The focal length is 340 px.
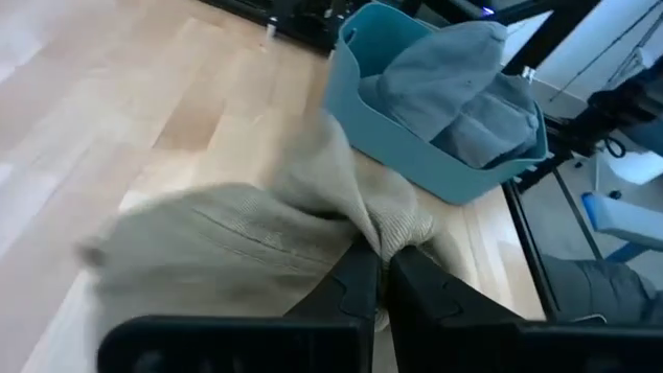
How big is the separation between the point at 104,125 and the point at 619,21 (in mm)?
3609

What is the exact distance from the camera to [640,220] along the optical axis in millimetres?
740

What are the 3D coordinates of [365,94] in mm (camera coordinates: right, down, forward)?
(44, -117, 433)

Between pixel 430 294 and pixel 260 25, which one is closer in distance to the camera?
pixel 430 294

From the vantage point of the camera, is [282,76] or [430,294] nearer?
[430,294]

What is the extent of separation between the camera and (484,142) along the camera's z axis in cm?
35.8

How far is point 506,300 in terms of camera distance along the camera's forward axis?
1.286ft

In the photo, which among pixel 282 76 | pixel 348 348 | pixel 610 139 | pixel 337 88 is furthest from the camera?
pixel 610 139

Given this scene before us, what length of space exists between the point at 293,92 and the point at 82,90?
23.9 centimetres

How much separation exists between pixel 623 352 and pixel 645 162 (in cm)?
316.8

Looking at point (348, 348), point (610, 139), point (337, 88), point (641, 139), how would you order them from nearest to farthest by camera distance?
point (348, 348) < point (337, 88) < point (610, 139) < point (641, 139)

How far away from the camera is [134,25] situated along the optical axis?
424mm

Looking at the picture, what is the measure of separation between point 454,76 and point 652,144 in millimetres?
2408

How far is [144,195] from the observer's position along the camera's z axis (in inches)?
11.72

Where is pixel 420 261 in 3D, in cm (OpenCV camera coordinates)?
(2.2, 1.8, 8.1)

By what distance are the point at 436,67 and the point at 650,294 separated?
737 millimetres

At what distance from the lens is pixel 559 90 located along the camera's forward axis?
306.3cm

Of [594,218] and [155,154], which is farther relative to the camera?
[594,218]

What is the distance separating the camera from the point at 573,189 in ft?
7.041

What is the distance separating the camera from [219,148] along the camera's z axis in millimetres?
361

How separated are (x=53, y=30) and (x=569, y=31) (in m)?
0.687

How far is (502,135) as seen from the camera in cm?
36.9

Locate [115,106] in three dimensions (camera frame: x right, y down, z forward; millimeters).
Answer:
(-218, -81, 342)
